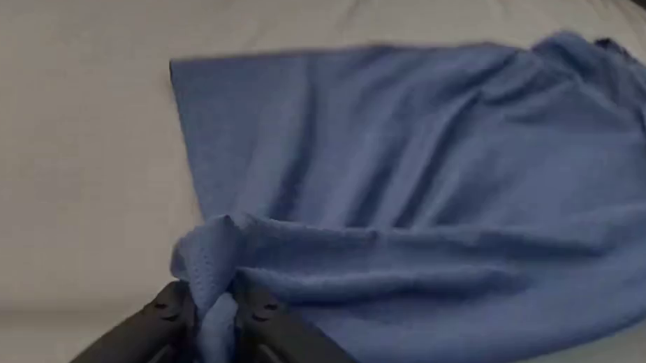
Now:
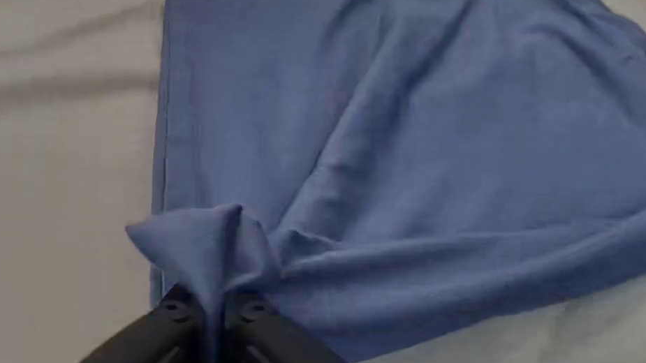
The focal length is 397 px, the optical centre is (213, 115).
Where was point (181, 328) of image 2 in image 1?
on the gripper
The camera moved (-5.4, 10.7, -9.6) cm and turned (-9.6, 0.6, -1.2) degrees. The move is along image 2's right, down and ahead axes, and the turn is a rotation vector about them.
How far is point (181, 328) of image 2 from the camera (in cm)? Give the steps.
In image 1: it moves with the camera, so can't triangulate
Estimated depth ≈ 8.5 cm
